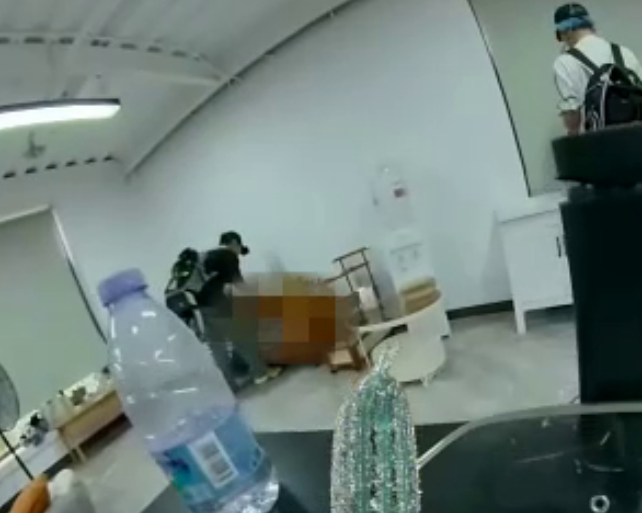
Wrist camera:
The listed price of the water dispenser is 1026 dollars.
What's the camera's distance to pixel (399, 77)? Roughly is fine. Reply in plain English.
=> The depth is 2.5 metres.
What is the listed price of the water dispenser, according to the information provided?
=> 1026 dollars
depth check: the spot at (623, 268) beyond pixel (143, 422)? Return a boolean.
=> False
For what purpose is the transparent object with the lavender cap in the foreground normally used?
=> It is normally used for holding drinking water or another beverage.
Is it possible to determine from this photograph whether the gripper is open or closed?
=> No, the state of the gripper cannot be clearly determined from this view.
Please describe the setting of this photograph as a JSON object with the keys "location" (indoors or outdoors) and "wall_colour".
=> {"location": "indoors", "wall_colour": "white"}
